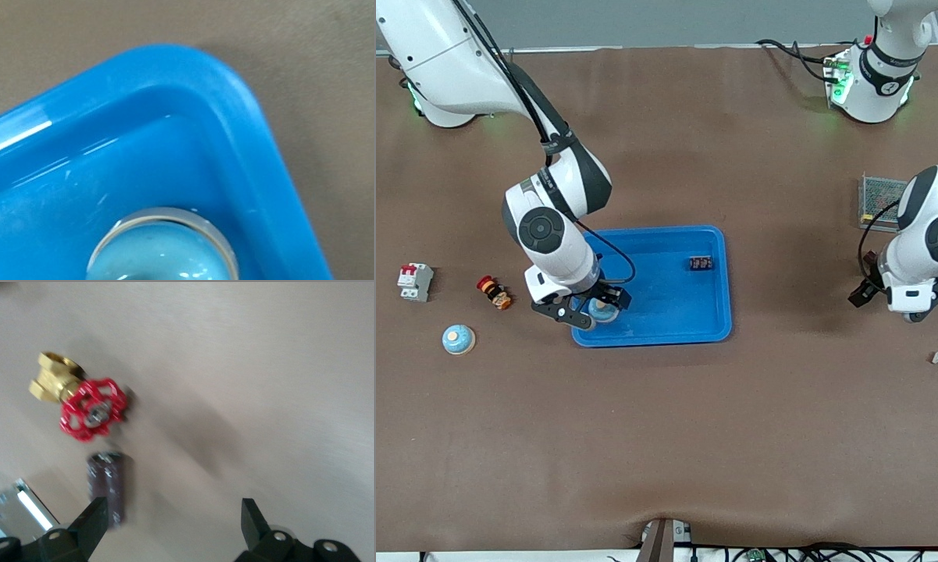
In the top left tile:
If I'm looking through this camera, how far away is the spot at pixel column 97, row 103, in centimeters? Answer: 13.7
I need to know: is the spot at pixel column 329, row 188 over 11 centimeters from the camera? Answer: Yes.
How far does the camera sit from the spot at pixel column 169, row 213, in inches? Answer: 6.4
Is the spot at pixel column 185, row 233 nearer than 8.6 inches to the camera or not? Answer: Yes.
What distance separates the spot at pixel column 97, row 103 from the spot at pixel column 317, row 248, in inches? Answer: 3.6
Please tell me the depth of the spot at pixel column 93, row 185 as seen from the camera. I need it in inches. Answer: 6.7
